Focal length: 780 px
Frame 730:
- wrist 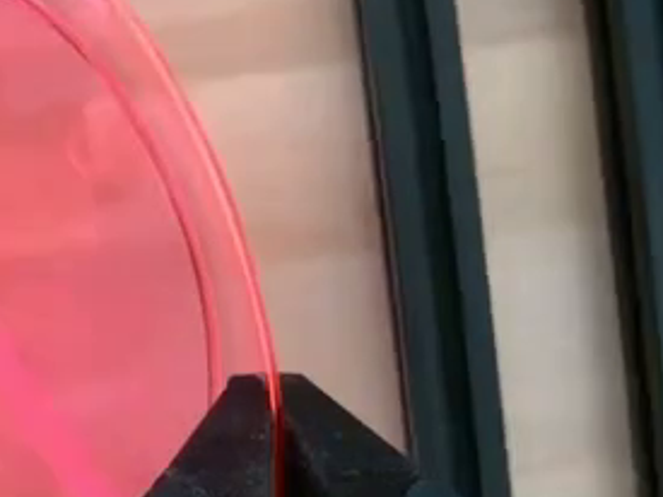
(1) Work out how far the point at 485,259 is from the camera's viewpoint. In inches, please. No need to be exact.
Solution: 8 inches
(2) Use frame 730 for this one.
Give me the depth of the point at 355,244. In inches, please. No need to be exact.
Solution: 8 inches
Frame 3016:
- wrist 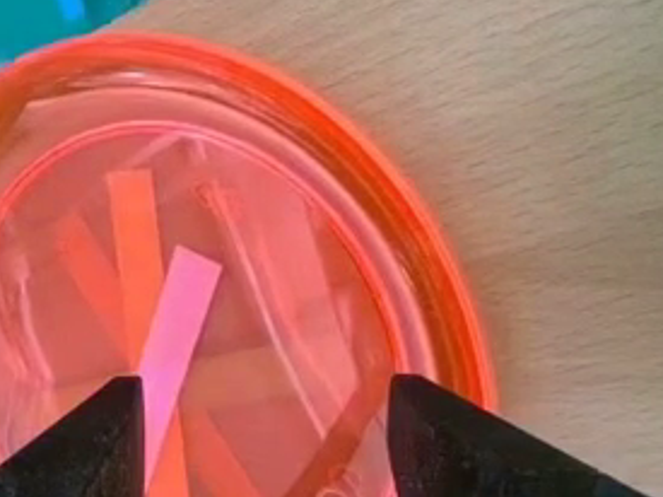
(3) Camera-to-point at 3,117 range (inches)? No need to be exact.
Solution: 7 inches
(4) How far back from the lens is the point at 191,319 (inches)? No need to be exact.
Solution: 7 inches
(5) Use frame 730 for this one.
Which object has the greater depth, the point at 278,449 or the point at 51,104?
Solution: the point at 51,104
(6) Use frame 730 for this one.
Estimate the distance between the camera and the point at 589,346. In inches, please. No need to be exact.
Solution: 8 inches
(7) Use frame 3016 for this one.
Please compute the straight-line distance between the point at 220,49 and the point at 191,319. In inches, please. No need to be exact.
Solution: 2 inches
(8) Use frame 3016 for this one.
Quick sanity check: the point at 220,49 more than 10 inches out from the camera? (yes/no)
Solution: no
